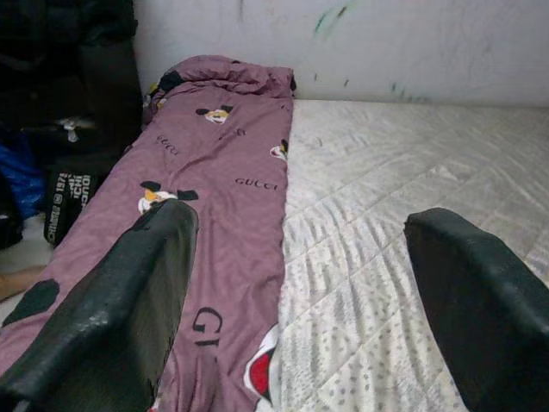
Query: Measure the straight-line distance from the surface at 440,235 to the surface at 466,238. Use a full sentence.
Result: A straight line from the surface at 440,235 to the surface at 466,238 would be 0.7 centimetres long.
Query: Could you estimate how far the surface at 84,59 is from the camera? Use a full sentence.
Result: The surface at 84,59 has a depth from the camera of 95.3 centimetres.
Query: Please report the distance between the lens and the surface at 176,188. Use a full sentence.
Result: The depth at the surface at 176,188 is 78.7 centimetres.
Query: How do the surface at 338,397 and the surface at 440,235 compare, which is closer to the camera? Use a full sentence.
Result: Of the surface at 338,397 and the surface at 440,235, the one in front from the camera's view is the surface at 440,235.
